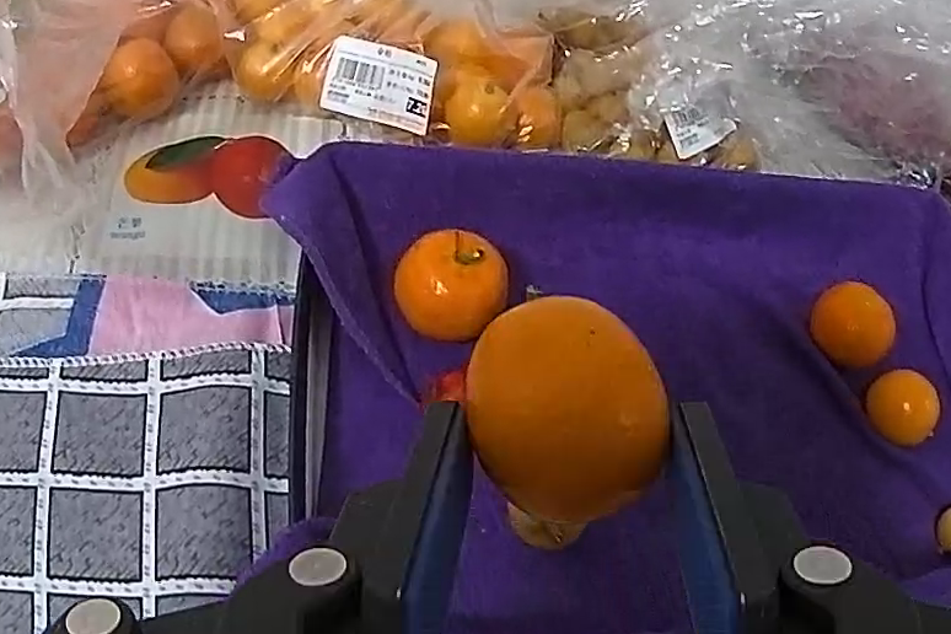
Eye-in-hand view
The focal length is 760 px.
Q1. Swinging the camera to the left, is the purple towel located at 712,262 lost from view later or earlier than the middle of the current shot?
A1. Earlier.

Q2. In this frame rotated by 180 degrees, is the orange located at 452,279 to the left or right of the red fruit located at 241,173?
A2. Left.

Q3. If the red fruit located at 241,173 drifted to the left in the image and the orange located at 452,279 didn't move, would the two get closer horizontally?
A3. No.

